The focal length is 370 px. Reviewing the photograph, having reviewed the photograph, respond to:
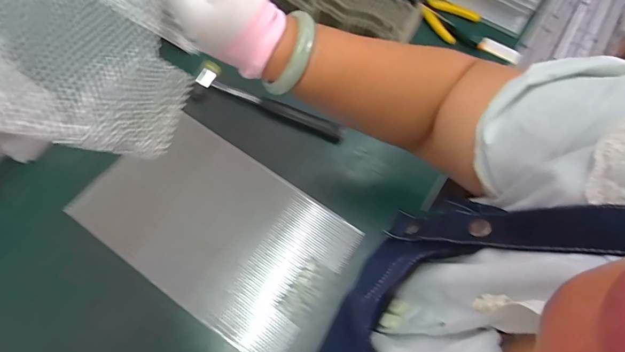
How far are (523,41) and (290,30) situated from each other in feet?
2.255

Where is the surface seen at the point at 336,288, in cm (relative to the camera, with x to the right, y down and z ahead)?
(2.9, 13.8, 45.9)

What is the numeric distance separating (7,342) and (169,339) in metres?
0.171

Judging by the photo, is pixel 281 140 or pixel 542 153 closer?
pixel 542 153

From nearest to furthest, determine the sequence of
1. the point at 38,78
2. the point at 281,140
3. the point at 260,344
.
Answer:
the point at 38,78, the point at 260,344, the point at 281,140

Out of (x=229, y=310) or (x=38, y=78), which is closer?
(x=38, y=78)

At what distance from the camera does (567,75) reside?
0.265m

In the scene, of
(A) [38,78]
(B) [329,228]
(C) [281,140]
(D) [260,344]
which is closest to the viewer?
(A) [38,78]

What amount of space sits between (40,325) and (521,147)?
51.7 centimetres

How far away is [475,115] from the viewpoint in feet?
1.063

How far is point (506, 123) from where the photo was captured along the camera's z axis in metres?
0.266

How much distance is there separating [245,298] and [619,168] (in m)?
0.384

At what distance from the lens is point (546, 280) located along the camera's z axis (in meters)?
0.194

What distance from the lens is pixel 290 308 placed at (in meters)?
0.446

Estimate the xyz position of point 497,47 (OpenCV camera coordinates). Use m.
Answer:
(0.301, -0.209, 0.604)

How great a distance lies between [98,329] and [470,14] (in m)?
0.721

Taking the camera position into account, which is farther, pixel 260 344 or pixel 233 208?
pixel 233 208

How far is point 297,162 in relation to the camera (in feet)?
1.904

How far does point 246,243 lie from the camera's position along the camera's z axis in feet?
1.576

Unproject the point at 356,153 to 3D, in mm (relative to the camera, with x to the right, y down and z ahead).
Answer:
(62, -33, 533)

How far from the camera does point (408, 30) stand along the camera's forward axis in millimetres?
558

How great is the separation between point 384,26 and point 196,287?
451mm

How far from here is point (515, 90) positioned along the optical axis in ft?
0.897
